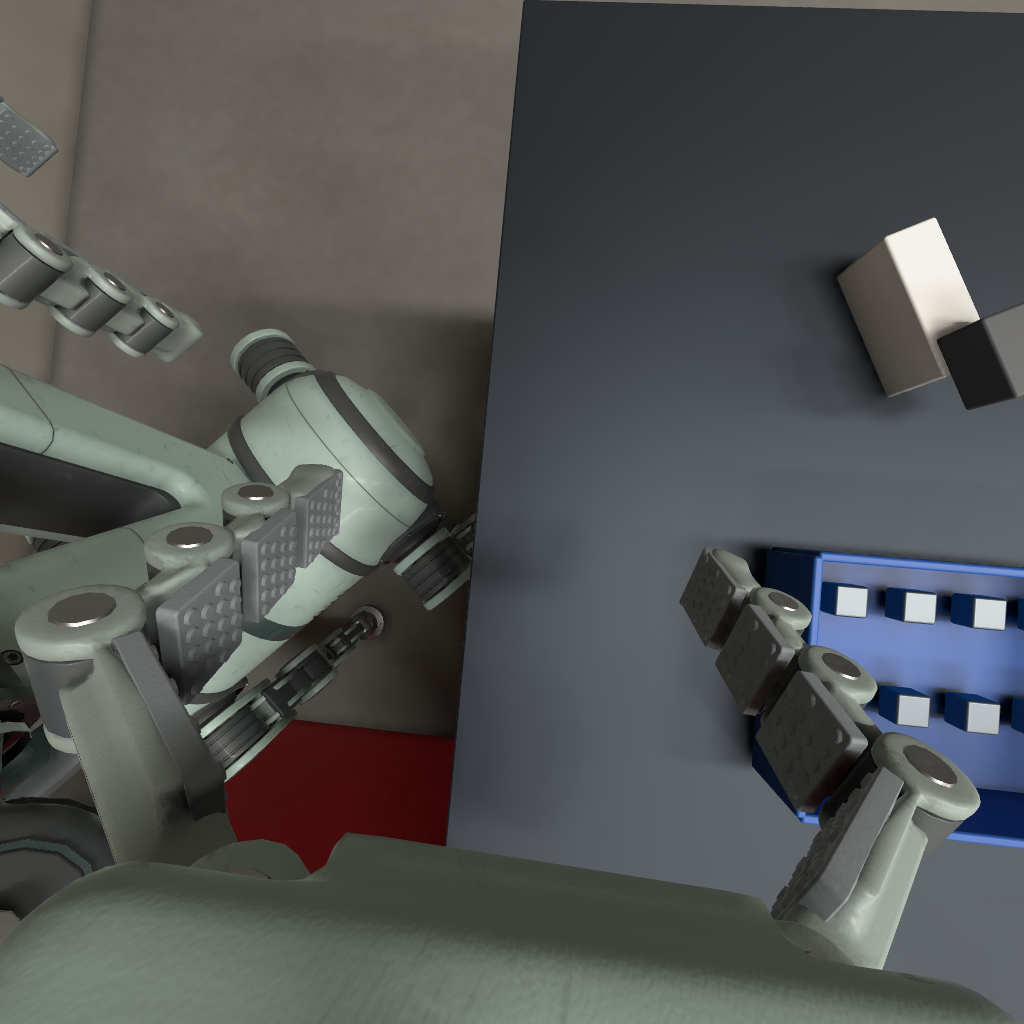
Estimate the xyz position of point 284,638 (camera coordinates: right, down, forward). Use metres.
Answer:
(-0.297, 0.165, 0.598)

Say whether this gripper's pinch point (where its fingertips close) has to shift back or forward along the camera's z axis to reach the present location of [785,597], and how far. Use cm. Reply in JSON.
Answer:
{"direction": "back", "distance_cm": 2.4}

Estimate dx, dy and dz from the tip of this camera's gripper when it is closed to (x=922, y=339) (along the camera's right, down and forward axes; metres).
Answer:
(0.265, -0.122, 0.150)

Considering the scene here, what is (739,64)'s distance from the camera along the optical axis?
35.5 cm

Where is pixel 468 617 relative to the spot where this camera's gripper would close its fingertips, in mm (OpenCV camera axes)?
(-37, 74, 207)

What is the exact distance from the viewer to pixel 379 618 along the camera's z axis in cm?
119.8

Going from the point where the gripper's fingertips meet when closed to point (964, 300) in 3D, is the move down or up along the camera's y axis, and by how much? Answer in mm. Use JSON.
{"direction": "up", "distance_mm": 145}

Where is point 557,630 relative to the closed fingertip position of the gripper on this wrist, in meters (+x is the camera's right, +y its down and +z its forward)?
(0.032, 0.083, 0.203)

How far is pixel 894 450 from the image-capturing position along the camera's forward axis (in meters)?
0.34

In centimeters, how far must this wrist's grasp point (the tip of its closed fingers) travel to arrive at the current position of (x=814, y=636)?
23.4

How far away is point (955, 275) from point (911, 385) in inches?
2.72

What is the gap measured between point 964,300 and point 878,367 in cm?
5.7

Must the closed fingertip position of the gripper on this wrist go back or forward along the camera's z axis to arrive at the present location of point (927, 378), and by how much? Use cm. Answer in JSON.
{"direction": "forward", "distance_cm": 15.6}

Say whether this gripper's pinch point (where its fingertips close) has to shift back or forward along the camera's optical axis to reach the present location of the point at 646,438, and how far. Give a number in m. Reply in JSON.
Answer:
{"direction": "forward", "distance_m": 0.203}

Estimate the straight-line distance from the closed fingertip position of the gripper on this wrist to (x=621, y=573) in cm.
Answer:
22.1

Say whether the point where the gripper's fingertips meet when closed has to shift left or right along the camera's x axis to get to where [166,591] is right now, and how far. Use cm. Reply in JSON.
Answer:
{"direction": "left", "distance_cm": 6.5}

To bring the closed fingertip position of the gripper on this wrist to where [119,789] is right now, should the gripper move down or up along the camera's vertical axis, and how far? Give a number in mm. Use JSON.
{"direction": "down", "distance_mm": 25}

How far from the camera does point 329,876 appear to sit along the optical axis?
0.129ft

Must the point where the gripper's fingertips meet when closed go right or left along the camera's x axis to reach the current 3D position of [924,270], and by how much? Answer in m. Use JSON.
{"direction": "right", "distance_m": 0.264}

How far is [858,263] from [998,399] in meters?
0.13
